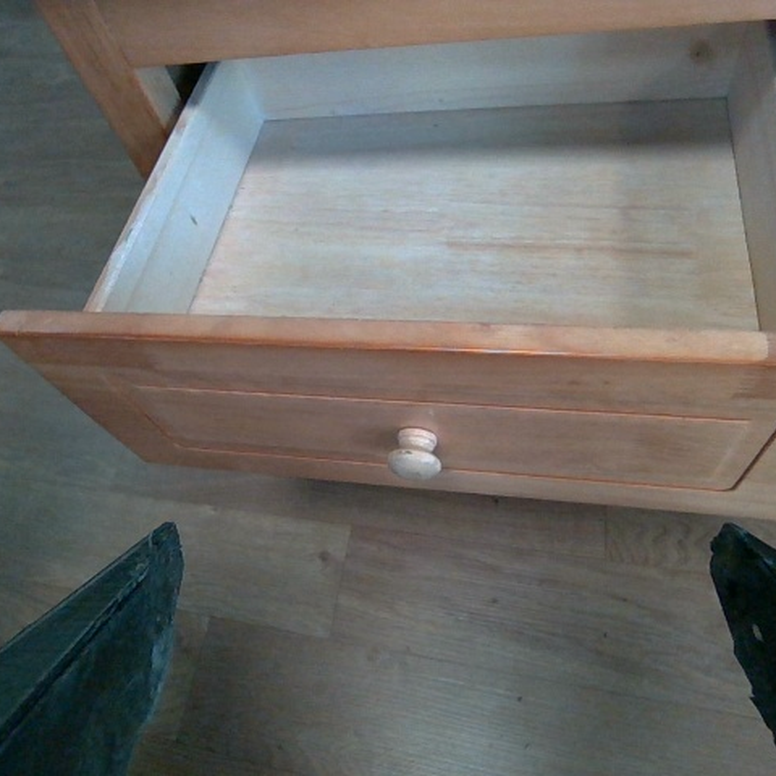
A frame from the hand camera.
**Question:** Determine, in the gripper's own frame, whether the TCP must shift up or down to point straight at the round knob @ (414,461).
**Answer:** Down.

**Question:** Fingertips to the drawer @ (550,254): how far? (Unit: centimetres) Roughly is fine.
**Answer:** About 32 cm.

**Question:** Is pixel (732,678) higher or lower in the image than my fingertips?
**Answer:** Lower.

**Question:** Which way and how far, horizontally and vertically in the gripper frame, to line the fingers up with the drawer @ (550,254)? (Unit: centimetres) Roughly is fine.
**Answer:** Right: 9 cm, down: 5 cm.

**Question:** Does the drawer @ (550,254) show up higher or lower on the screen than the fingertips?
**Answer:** Higher.

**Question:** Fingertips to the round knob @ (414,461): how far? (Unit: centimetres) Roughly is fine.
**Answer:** About 19 cm.

